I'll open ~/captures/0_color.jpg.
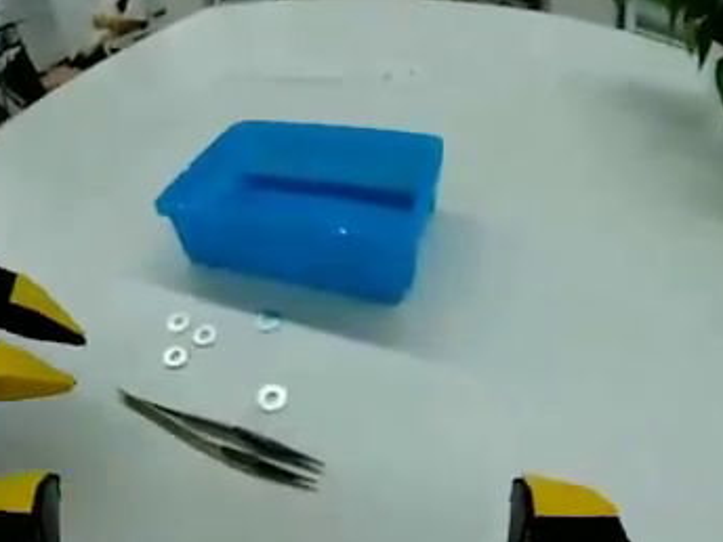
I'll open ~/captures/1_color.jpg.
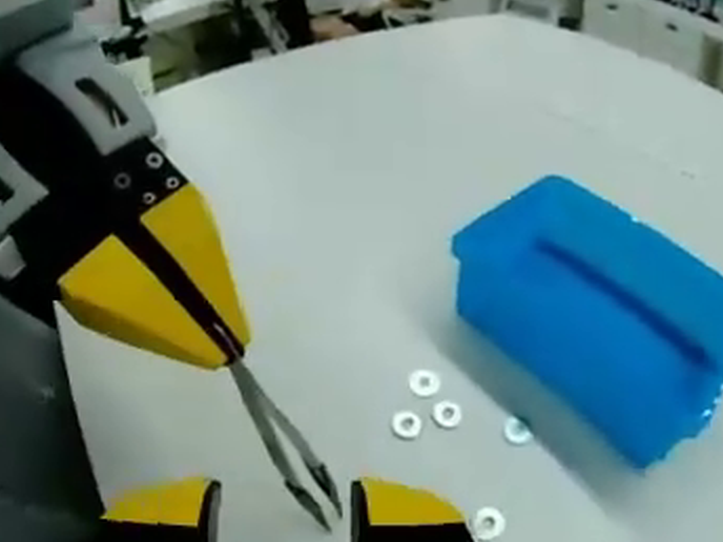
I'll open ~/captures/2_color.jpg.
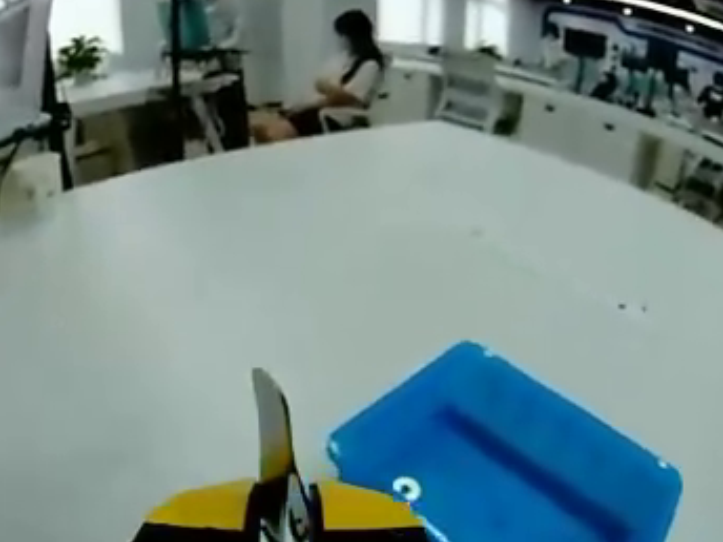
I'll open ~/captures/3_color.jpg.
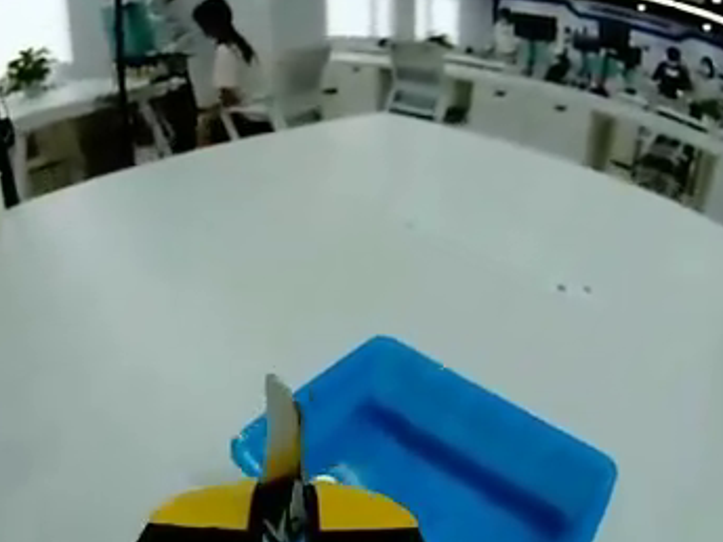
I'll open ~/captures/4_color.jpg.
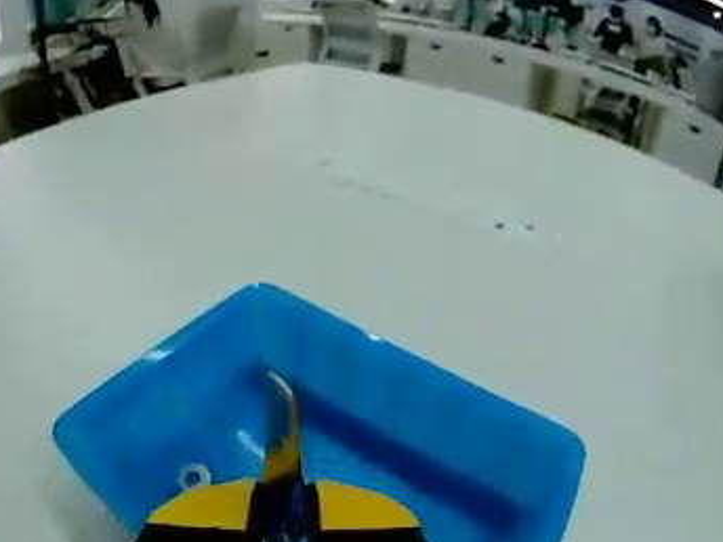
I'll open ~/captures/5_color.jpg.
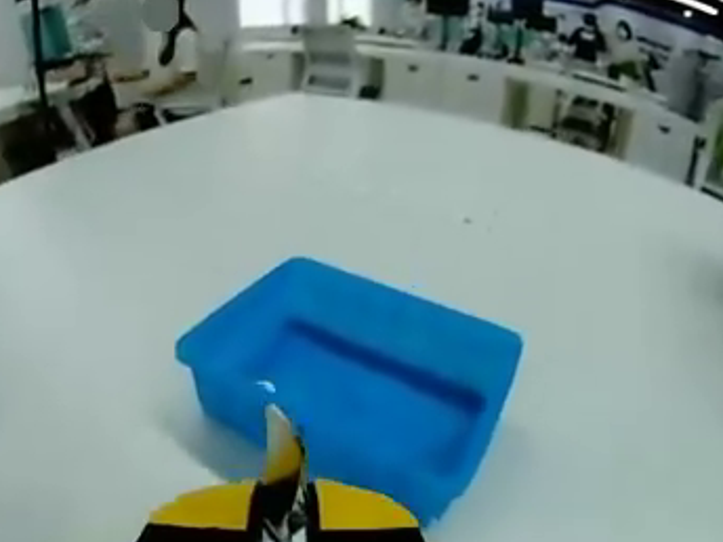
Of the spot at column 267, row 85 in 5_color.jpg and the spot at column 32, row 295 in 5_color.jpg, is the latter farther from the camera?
No
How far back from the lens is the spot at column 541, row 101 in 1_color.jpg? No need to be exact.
529 millimeters, roughly.
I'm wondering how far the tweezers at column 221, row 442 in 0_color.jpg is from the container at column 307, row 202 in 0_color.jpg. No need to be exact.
The distance is about 193 millimeters.
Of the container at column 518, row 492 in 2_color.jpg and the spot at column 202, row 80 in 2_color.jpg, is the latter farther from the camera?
Yes
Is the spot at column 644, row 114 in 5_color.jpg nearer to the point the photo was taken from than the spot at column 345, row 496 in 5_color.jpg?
No
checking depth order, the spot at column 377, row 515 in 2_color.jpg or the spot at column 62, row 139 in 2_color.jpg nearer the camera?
Closer: the spot at column 377, row 515 in 2_color.jpg
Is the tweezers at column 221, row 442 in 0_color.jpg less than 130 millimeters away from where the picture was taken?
No
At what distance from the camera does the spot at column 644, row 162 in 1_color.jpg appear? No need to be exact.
It's about 414 millimeters away.
